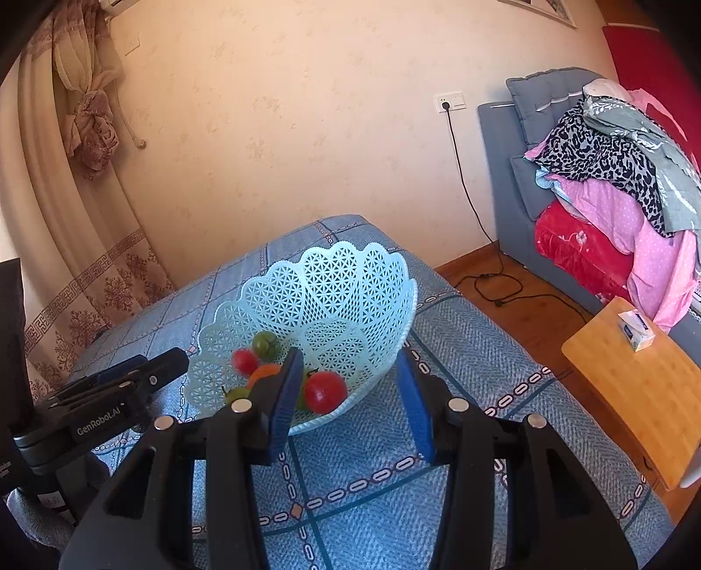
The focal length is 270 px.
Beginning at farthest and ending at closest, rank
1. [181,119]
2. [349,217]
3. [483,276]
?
[483,276], [181,119], [349,217]

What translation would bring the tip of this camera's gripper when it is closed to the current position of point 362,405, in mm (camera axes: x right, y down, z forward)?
(10, 50, 55)

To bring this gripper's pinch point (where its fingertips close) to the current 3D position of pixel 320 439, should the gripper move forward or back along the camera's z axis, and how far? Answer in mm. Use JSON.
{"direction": "forward", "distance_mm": 39}

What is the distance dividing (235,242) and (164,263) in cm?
37.8

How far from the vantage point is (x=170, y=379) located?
0.456 feet

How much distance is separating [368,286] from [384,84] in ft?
3.66

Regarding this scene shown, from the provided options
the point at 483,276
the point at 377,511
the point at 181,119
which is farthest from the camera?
the point at 483,276

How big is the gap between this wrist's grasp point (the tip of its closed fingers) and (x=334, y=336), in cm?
12.4

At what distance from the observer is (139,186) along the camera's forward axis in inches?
33.64

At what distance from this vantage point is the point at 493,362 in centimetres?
17.3

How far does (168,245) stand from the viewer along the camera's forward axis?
1016 mm

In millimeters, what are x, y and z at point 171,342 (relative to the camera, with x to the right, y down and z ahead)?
(-277, 87, 353)

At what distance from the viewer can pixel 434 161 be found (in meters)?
1.14

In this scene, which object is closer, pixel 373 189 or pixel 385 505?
pixel 385 505

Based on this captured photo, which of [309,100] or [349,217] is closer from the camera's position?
[349,217]

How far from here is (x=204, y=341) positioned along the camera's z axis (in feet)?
0.79

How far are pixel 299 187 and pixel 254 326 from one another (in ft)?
3.00

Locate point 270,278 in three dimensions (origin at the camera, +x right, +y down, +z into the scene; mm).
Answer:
(-88, -10, 299)

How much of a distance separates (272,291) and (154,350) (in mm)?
255

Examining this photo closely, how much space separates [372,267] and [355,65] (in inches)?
43.53

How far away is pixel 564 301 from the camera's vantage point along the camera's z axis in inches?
38.46

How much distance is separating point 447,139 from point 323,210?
698 mm

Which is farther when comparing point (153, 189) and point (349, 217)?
point (153, 189)

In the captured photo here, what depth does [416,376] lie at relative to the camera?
3.67 inches

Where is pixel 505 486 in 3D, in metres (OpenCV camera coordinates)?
(0.089, 0.112, 0.101)

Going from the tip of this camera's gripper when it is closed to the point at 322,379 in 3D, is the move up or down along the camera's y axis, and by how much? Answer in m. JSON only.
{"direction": "down", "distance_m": 0.021}

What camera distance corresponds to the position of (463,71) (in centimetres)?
92.9
